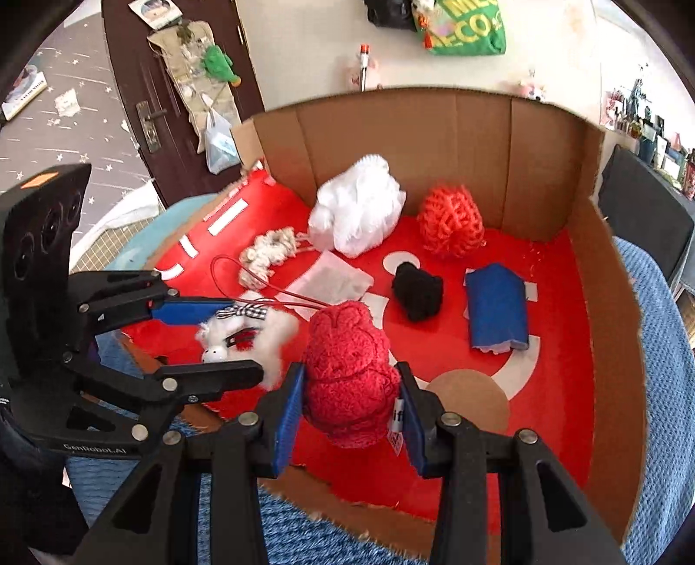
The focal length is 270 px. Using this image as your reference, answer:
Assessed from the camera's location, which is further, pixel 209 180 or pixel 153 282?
pixel 209 180

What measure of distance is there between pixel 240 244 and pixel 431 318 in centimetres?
20.8

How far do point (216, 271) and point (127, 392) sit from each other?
0.186 metres

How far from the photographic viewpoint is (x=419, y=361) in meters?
0.162

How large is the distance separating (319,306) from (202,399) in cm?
11.1

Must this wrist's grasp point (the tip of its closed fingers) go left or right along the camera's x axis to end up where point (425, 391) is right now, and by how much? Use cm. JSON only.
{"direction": "right", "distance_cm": 2.8}

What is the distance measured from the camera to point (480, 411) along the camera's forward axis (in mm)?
124

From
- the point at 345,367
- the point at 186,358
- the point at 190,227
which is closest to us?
the point at 345,367

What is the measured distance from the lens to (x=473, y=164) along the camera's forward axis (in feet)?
0.644

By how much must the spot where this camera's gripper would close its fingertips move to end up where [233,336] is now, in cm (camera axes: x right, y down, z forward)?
(-6.9, -1.6, 1.7)

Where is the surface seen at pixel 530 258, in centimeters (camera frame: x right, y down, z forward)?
(16.7, -4.0, 20.2)

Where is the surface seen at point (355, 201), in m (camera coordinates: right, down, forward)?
(0.006, -0.081, 0.205)

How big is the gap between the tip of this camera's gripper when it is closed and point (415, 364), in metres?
0.052

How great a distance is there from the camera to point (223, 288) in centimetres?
24.1

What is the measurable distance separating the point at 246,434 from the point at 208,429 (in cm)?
7.2

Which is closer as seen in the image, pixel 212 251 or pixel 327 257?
pixel 327 257

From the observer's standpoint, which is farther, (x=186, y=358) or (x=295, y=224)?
(x=295, y=224)

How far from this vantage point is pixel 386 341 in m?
0.118

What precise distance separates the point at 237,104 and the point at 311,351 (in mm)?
1533

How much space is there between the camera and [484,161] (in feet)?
0.620

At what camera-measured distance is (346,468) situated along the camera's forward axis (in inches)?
4.79

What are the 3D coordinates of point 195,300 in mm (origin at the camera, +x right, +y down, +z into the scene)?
(-93, -1, 143)

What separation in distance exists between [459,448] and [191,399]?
4.29 inches

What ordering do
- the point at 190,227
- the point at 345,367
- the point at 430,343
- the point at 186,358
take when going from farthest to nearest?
the point at 190,227 > the point at 186,358 > the point at 430,343 > the point at 345,367

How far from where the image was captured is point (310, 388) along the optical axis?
0.349ft

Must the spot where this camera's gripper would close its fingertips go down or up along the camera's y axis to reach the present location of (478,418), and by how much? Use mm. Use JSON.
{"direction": "down", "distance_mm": 26}

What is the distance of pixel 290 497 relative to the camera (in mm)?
87
